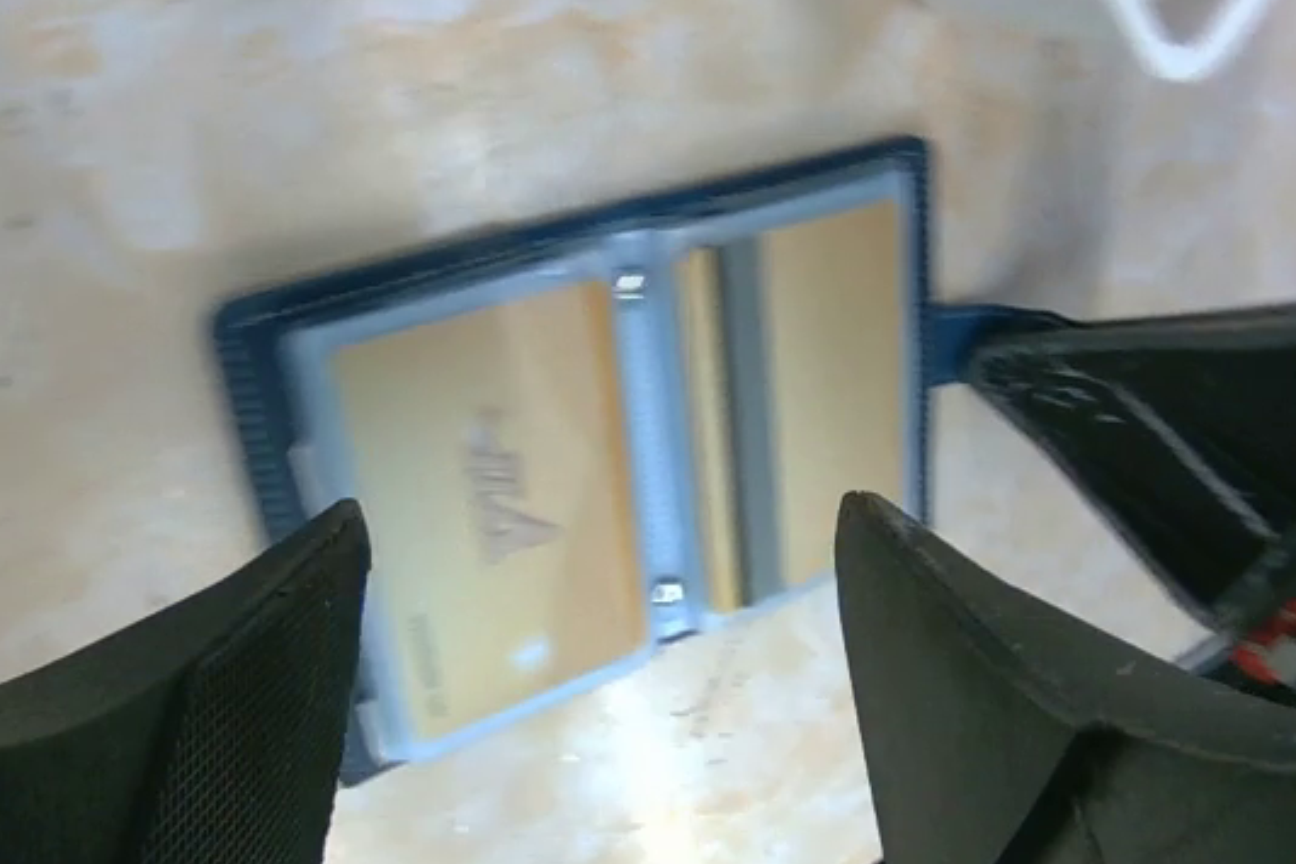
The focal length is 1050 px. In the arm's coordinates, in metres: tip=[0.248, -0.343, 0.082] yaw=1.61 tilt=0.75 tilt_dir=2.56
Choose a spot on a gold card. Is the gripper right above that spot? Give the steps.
Gold card: pixel (481, 394)
Where the gripper would land: (472, 419)
Gap right in the image ≈ 0.002 m
Gap up in the image ≈ 0.005 m
Image right, in the arm's axes = (cos(yaw), sin(yaw)) = (cos(1.61), sin(1.61)) = (-0.039, 0.999)
Image up, in the arm's axes = (-sin(yaw), cos(yaw)) = (-0.999, -0.039)
Move = gap right × image right + gap up × image up = 0.002 × (-0.039, 0.999) + 0.005 × (-0.999, -0.039) = (-0.005, 0.002) m
Goal = tip + move = (0.248, -0.343) + (-0.005, 0.002) = (0.243, -0.341) m
Distance to move = √((-0.005)² + 0.002²) = 0.005 m
Lined up (within 0.02 m)? 0.005 < 0.02, so yes
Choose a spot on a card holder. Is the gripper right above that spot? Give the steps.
Card holder: pixel (603, 389)
Where the gripper would land: (472, 419)
Gap right in the image ≈ 0.027 m
Gap up in the image ≈ 0.002 m
Image right, in the arm's axes = (cos(yaw), sin(yaw)) = (cos(1.61), sin(1.61)) = (-0.039, 0.999)
Image up, in the arm's axes = (-sin(yaw), cos(yaw)) = (-0.999, -0.039)
Move = gap right × image right + gap up × image up = 0.027 × (-0.039, 0.999) + 0.002 × (-0.999, -0.039) = (-0.003, 0.027) m
Goal = tip + move = (0.248, -0.343) + (-0.003, 0.027) = (0.245, -0.316) m
Distance to move = √((-0.003)² + 0.027²) = 0.027 m
Lined up (within 0.02 m)? 0.027 ≥ 0.02, so no
